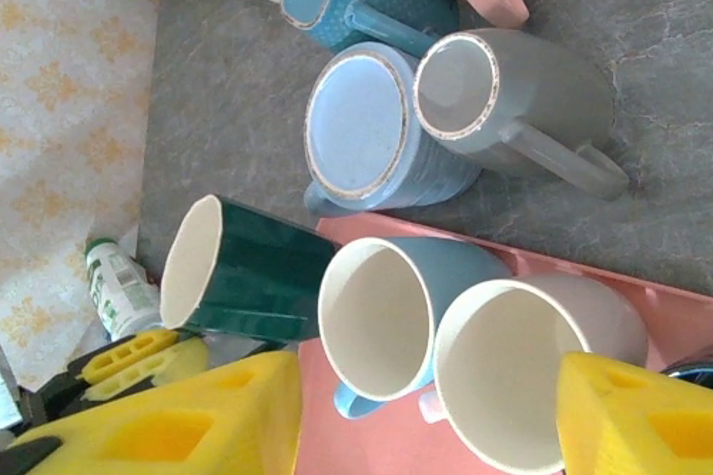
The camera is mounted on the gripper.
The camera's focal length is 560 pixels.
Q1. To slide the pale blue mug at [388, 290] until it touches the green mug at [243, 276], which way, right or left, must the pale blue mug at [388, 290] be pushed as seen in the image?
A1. left

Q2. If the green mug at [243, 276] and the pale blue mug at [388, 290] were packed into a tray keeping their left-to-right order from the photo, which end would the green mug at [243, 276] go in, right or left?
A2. left

